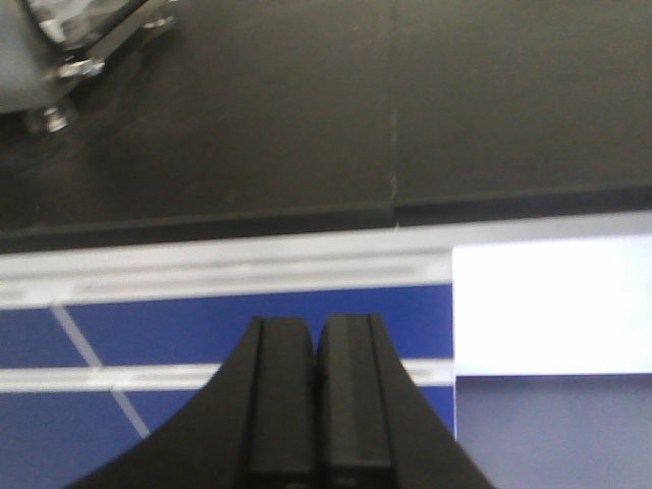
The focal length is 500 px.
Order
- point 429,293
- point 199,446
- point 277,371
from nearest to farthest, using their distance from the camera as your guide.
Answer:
point 199,446, point 277,371, point 429,293

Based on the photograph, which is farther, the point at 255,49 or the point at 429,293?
the point at 255,49

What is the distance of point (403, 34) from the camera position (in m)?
0.647

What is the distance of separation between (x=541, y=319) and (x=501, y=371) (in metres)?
0.143

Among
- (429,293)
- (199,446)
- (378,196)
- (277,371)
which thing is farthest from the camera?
(429,293)

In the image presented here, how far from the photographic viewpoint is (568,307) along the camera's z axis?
1.036 metres

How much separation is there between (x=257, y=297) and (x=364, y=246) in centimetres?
13.3

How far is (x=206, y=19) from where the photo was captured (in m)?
0.882

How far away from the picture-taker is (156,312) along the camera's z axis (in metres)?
0.526

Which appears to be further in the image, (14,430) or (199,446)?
(14,430)

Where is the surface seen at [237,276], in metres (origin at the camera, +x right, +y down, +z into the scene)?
(-0.073, 0.051, 0.475)

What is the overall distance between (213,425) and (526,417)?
1.099 metres

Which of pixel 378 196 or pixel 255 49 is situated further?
pixel 255 49

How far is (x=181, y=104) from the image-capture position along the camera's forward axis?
59.3 centimetres

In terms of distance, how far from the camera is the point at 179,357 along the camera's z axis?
0.572 metres

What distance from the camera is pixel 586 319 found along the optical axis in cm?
105.3

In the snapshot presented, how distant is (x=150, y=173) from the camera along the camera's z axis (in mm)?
477

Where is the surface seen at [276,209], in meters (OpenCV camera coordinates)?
(-0.031, -0.011, 0.401)

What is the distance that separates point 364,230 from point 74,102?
1.527 feet

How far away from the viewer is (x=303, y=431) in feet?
0.269

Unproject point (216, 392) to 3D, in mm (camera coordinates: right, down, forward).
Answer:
(-17, 30, 88)

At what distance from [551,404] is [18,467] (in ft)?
3.231

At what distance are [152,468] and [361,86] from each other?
0.515 metres
